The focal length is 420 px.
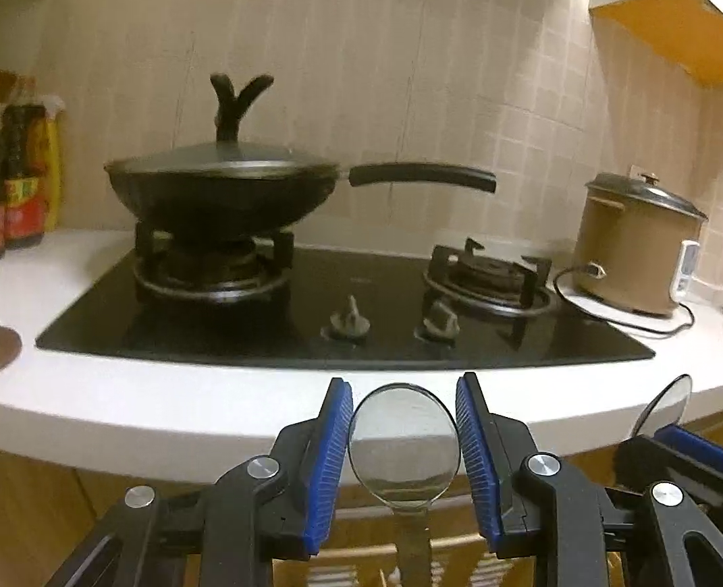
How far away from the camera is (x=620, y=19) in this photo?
28.90 inches

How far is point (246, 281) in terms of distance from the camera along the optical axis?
1.662ft

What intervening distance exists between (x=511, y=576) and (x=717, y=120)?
1.388 meters

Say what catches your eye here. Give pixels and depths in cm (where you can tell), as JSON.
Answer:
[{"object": "white counter", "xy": [202, 412], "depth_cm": 27.8}, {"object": "metal spoon", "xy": [404, 446], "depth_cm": 11.1}, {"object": "black gas hob", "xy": [338, 312]}, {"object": "lidded wok", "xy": [224, 189], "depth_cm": 39.7}, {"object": "rice cooker", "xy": [636, 245], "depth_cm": 63.3}]

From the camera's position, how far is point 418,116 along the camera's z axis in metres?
0.791

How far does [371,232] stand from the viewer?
0.856 meters

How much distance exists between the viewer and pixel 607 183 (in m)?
0.679

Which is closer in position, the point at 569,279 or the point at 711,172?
the point at 569,279

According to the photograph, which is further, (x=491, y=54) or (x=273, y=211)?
(x=491, y=54)

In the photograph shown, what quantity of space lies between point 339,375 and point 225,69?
647 mm

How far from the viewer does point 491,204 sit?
0.889 metres

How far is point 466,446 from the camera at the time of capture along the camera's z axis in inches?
3.73

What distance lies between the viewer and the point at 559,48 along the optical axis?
0.782 metres

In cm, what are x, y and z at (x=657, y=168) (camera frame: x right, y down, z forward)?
(85.6, -36.8, 94.6)

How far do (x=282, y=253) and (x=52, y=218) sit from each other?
1.765 feet

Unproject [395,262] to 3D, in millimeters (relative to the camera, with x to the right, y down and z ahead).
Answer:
(60, -56, 735)

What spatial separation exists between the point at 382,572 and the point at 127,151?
2.708ft

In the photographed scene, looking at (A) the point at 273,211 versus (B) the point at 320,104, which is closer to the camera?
(A) the point at 273,211
